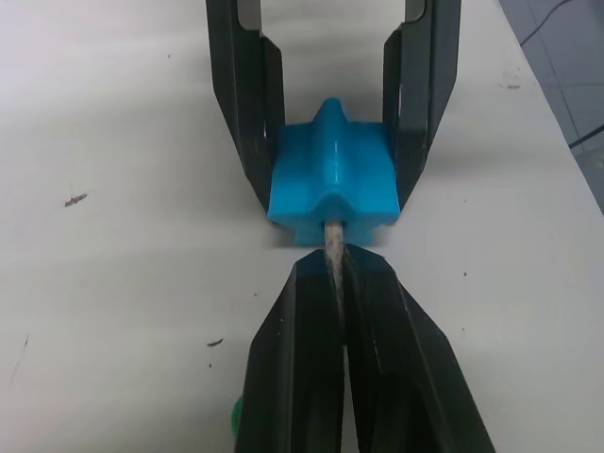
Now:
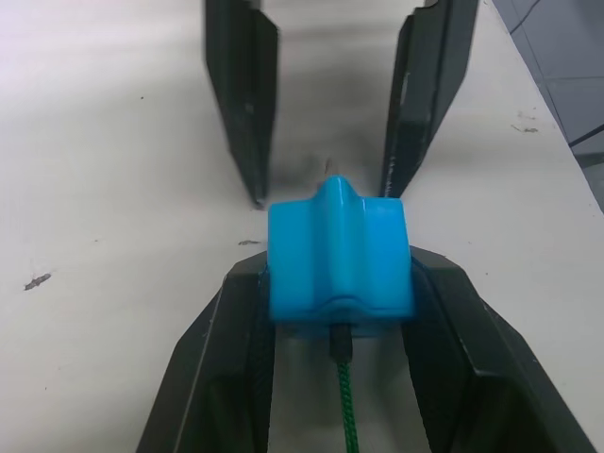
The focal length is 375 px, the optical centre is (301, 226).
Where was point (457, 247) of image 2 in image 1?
[469, 203]
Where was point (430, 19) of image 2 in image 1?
moved
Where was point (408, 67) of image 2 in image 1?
moved
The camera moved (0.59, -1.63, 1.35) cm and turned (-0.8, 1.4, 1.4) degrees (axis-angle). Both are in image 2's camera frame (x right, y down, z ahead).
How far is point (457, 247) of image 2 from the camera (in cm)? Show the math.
Match in image 1: (469, 203)
Lens distortion: small
Corrected for the turn = (469, 203) rotated by (0.8, -1.4, -1.4) degrees = (458, 194)
Shift in y = 194 - 247 = -53 px
Pixels from centre = 194 - 226 = -32 px
Depth = (focal length * move down - pixels from centre * move ahead) / shift = (375 * (-1.63) - (-32) * 1.35) / (-53) = (-611.25 - (-43.2)) / (-53) = -568.05 / (-53) = 10.7 cm
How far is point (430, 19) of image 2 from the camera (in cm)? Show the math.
Match in image 1: it moved, so can't triangulate
Depth by eye: about 8.8 cm
